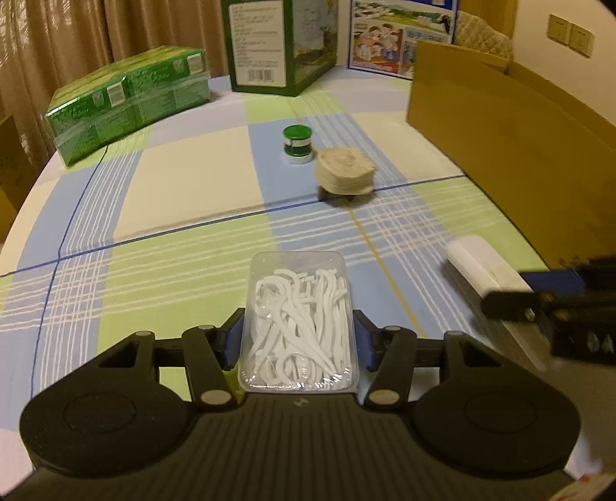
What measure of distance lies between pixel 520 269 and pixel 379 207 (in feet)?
0.47

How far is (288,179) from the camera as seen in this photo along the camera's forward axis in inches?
10.95

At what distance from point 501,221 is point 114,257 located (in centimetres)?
36.8

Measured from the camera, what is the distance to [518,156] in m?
0.20

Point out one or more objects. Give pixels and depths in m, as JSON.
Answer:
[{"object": "checked tablecloth", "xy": [184, 185], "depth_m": 0.276}]

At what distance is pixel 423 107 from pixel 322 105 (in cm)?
15.7

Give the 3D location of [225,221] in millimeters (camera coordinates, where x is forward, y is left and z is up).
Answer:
(240, 64, 20)

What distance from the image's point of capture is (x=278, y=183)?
0.27 meters

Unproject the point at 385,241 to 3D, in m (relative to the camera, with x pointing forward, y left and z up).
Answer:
(0.225, -0.068, 0.003)

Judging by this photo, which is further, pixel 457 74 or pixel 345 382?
pixel 457 74

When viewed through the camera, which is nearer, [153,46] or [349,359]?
[349,359]

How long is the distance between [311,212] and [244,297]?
0.10 meters

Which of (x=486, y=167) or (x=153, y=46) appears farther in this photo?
(x=153, y=46)

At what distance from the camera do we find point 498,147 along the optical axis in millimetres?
226

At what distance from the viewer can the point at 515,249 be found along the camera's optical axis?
216 mm

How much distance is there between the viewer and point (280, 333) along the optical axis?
0.431ft

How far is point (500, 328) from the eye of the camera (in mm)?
166

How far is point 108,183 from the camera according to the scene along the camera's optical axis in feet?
0.94
